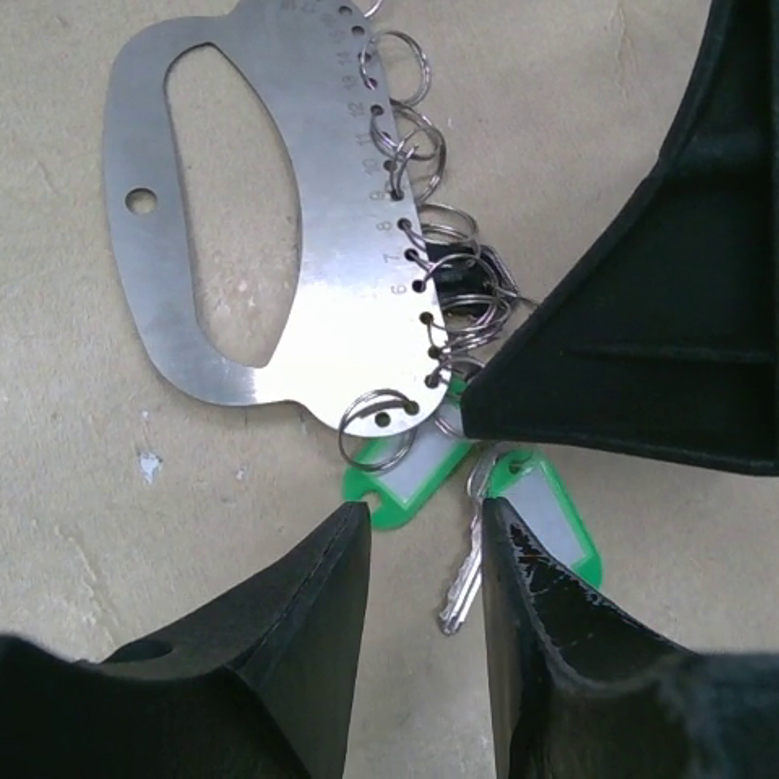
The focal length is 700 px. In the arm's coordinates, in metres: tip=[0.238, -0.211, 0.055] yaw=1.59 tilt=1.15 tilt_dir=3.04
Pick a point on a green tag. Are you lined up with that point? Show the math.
Green tag: at (526, 482)
Spot straight below the gripper: (391, 534)
Gap right in the picture ≈ 0.037 m
Gap up in the picture ≈ 0.015 m
Picture right, in the arm's axes = (cos(yaw), sin(yaw)) = (cos(1.59), sin(1.59)) = (-0.019, 1.000)
Picture up, in the arm's axes = (-sin(yaw), cos(yaw)) = (-1.000, -0.019)
Move = gap right × picture right + gap up × picture up = 0.037 × (-0.019, 1.000) + 0.015 × (-1.000, -0.019) = (-0.016, 0.037) m
Goal = tip + move = (0.238, -0.211) + (-0.016, 0.037) = (0.222, -0.174) m
Distance to move = √((-0.016)² + 0.037²) = 0.040 m
Lined up (within 0.02 m)? 0.040 ≥ 0.02, so no
